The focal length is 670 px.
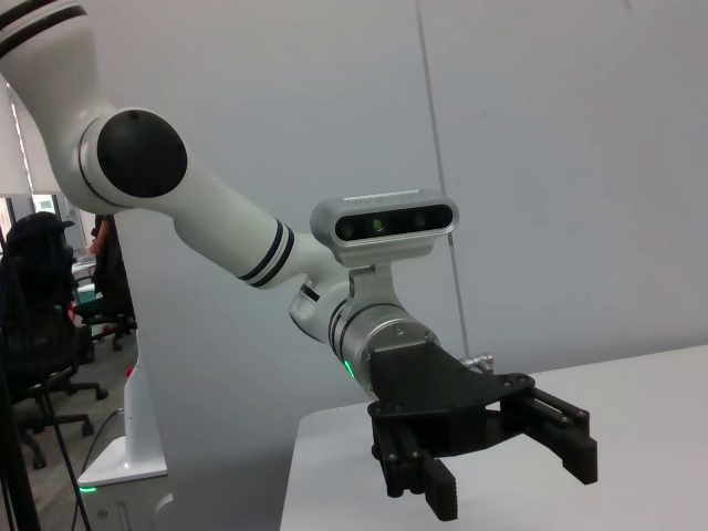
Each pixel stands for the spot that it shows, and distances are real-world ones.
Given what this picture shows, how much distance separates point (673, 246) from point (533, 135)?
23.4cm

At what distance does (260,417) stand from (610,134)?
0.590 m

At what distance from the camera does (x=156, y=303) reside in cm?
88.8

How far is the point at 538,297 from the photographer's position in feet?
2.922

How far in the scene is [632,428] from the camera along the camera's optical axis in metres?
0.683

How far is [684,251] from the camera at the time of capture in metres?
0.877

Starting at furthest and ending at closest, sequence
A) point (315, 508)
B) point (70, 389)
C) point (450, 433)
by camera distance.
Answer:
point (70, 389) → point (315, 508) → point (450, 433)

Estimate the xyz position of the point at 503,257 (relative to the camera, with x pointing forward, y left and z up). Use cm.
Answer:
(88.0, -18.7, 1.3)

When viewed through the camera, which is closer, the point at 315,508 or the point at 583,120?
the point at 315,508

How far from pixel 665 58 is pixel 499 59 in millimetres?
204

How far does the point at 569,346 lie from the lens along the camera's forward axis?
90.3 cm

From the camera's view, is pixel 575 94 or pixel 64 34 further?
pixel 575 94

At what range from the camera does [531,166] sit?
0.858 meters

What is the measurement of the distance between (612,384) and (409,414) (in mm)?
514

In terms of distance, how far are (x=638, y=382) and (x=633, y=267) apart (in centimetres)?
16.1

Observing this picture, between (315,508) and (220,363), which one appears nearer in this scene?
(315,508)

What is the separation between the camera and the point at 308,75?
0.838 m

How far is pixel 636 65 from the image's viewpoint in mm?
835

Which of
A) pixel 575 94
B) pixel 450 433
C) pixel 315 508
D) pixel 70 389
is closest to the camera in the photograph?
pixel 450 433

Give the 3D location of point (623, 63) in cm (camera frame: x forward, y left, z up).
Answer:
(83.5, -32.3, 25.1)

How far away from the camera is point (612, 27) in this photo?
2.714 ft

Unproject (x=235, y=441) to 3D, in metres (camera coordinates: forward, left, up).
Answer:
(0.926, 0.174, -0.241)

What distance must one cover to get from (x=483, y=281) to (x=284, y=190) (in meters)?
0.287
